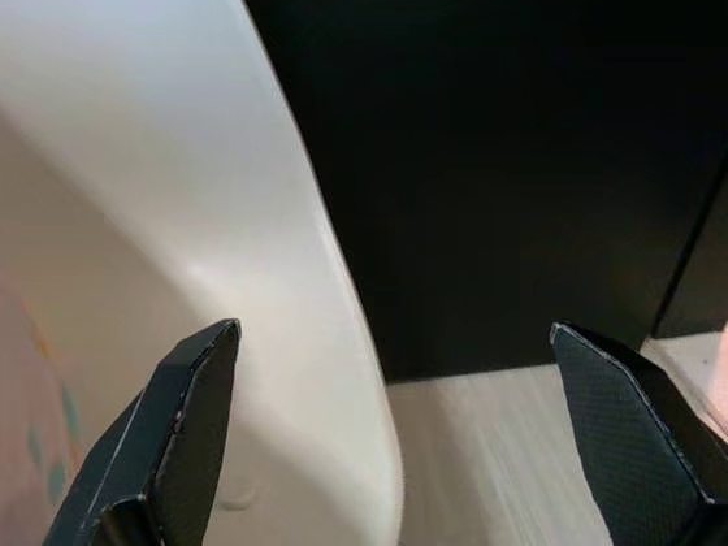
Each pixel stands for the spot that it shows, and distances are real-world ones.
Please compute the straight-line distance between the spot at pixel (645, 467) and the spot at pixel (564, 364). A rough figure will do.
3 cm

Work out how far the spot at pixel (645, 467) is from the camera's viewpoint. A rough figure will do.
8 cm

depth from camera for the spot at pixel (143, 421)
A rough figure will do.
8 cm

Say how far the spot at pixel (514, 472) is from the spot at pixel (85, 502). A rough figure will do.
70 cm

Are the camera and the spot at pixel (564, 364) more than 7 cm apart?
yes

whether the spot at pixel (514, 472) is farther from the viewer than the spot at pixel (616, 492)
yes

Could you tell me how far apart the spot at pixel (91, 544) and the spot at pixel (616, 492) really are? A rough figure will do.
8 cm

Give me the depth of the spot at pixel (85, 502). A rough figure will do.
7 cm

